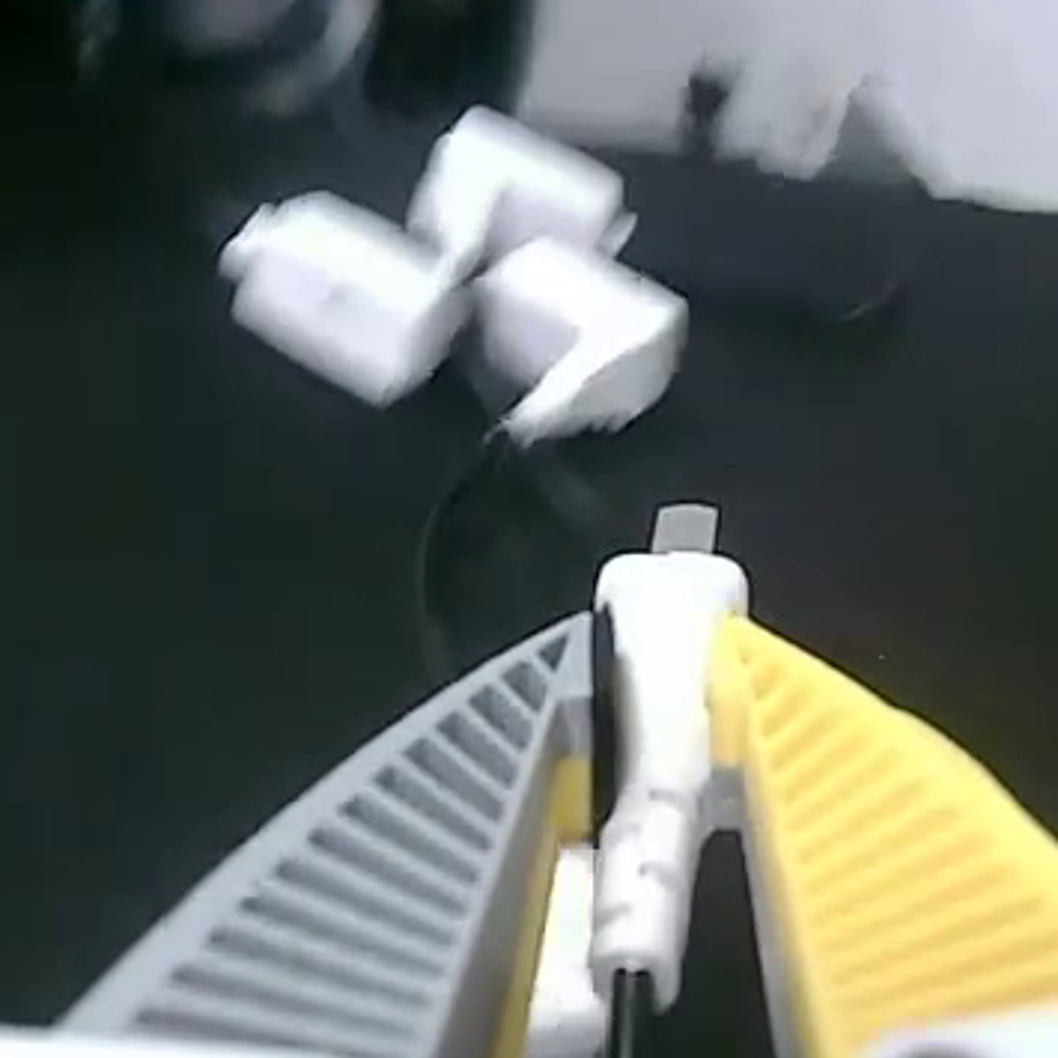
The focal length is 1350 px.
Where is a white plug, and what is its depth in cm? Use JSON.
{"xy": [350, 293], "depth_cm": 33.4}
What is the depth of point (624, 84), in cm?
163.4
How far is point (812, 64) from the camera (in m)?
1.384
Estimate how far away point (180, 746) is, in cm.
25.1
